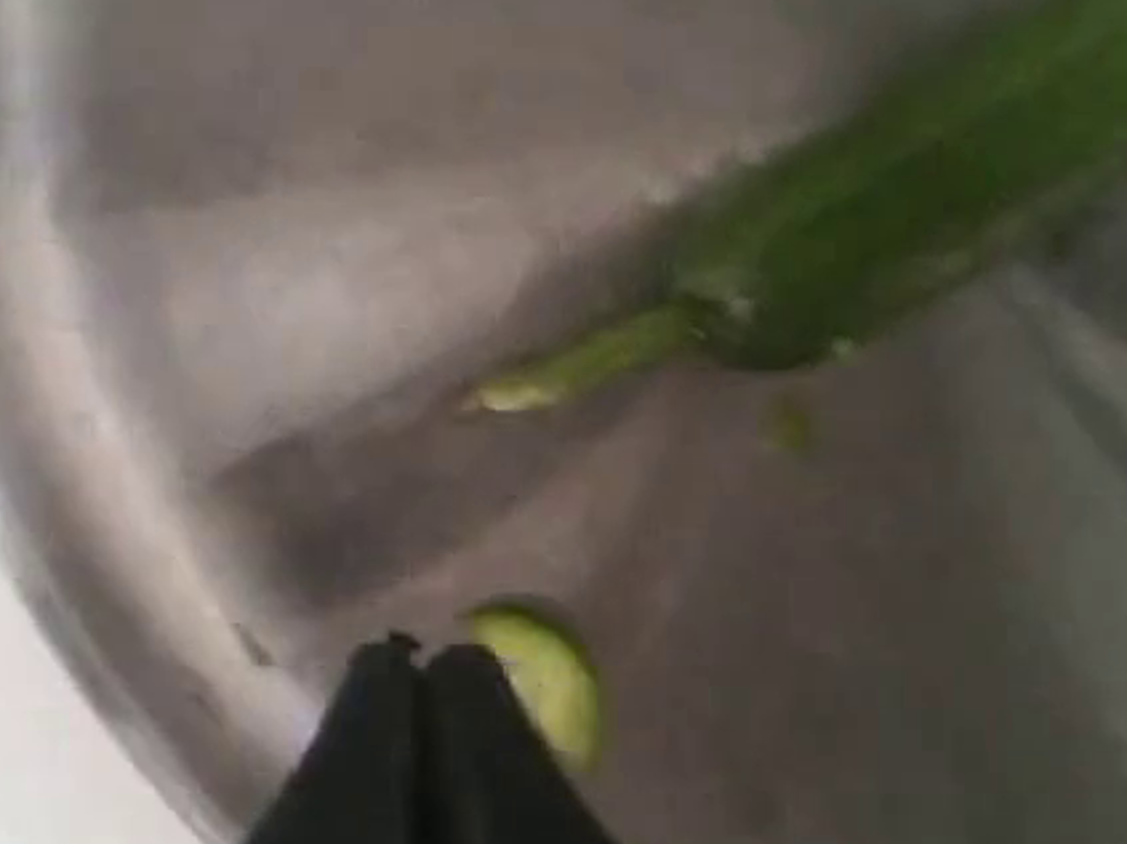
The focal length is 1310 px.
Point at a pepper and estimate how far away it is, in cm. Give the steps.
Position in the image: (941, 171)
Endpoints: (821, 132), (931, 301)
Apparent size = sqrt((931 - 821)^2 + (301 - 132)^2) = 202 px
Real size ≈ 2.8 cm
Depth = focal length * real size / apparent size = 1310 * 2.8 / 202 = 18.2 cm
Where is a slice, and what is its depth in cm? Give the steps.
Position in the image: (547, 680)
Endpoints: (503, 608), (598, 746)
Apparent size = sqrt((598 - 503)^2 + (746 - 608)^2) = 168 px
Real size ≈ 2.3 cm
Depth = focal length * real size / apparent size = 1310 * 2.3 / 168 = 17.9 cm
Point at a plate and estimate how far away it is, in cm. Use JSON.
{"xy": [358, 134], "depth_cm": 17.5}
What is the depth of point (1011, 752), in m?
0.187
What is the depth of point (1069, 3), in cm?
17.9
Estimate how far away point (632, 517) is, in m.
0.179
